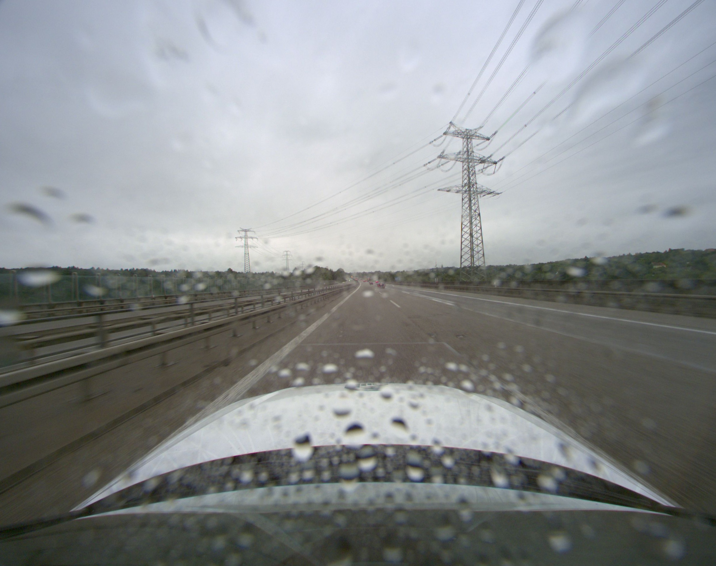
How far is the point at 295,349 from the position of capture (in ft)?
20.3

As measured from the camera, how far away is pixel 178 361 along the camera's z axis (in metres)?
5.04

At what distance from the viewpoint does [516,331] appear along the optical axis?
798cm

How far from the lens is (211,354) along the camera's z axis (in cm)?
562

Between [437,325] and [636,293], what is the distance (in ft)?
42.0

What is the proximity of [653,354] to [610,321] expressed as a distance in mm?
5297

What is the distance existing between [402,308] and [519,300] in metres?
10.3

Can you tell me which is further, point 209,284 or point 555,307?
point 209,284

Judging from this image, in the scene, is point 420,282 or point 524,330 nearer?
point 524,330

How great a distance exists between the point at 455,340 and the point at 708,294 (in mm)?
14222

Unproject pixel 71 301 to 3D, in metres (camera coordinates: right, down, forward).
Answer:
(-24.83, 1.69, 22.83)

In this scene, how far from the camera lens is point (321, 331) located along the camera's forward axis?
848 cm

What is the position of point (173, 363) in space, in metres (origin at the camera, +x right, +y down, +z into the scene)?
(-3.45, 1.48, 4.89)

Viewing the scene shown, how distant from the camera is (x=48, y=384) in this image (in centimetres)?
283

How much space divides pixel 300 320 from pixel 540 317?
9.74 m

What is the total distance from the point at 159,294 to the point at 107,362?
120ft

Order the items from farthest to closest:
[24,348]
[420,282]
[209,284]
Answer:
1. [420,282]
2. [209,284]
3. [24,348]

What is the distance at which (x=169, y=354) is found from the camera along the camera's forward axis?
5.67 metres

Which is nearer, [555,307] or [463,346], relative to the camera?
[463,346]

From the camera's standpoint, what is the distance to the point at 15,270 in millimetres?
19297

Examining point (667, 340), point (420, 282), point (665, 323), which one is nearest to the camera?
point (667, 340)

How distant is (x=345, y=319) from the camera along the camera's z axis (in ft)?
36.2

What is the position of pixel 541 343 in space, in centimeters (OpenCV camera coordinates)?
(427, 146, 641)
